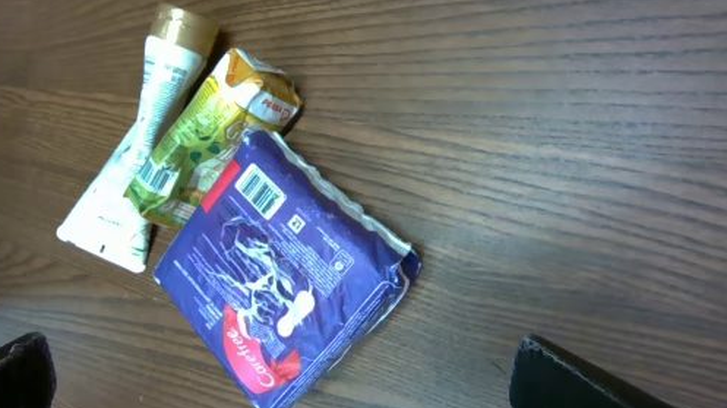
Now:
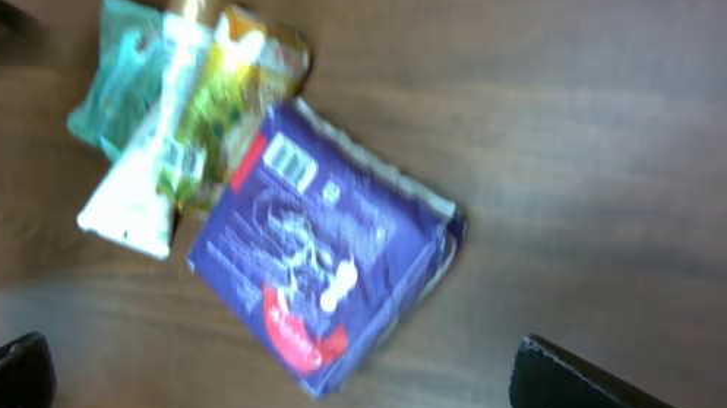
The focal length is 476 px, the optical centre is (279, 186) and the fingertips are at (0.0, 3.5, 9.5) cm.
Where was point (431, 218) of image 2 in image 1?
[387, 255]
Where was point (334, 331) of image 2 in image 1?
[288, 355]
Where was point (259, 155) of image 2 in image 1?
[231, 182]
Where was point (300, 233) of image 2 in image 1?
[263, 260]
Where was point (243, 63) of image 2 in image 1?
[233, 104]
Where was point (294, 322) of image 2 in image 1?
[251, 344]
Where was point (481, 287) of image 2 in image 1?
[432, 322]
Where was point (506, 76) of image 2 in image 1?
[478, 129]
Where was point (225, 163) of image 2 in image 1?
[197, 186]
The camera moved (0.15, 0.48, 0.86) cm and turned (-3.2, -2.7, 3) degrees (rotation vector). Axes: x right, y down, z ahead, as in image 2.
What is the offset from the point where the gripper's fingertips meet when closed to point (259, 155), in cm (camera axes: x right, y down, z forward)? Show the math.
In image 1: (231, 182)
Lens distortion: small
With the camera's turn undone = (231, 182) rotated by (3.2, 2.7, -3) degrees = (253, 157)
Disparity in x = 253 - 259 = -6 px, too small to triangulate
Depth: about 28.2 cm
Right of the camera = (x - centre x) * depth / focal length = (259 - 279) * 28.2 / 476 = -1.2 cm
Down from the camera = (y - centre y) * depth / focal length = (155 - 186) * 28.2 / 476 = -1.8 cm
Offset = (right, down, depth) - fingertips = (-1.2, -1.8, 28.2) - (0.0, 3.5, 9.5) = (-1.2, -5.3, 18.7) cm
Between the fingers? no
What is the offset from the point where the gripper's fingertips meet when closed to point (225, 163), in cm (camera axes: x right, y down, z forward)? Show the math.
In image 1: (197, 186)
Lens distortion: small
With the camera's turn undone = (197, 186) rotated by (3.2, 2.7, -3) degrees = (219, 163)
Disparity in x = 219 - 225 = -6 px, too small to triangulate
Depth: about 31.9 cm
Right of the camera = (x - centre x) * depth / focal length = (225 - 279) * 31.9 / 476 = -3.6 cm
Down from the camera = (y - centre y) * depth / focal length = (163 - 186) * 31.9 / 476 = -1.5 cm
Offset = (right, down, depth) - fingertips = (-3.6, -1.5, 31.9) - (0.0, 3.5, 9.5) = (-3.6, -5.0, 22.4) cm
Between the fingers? no
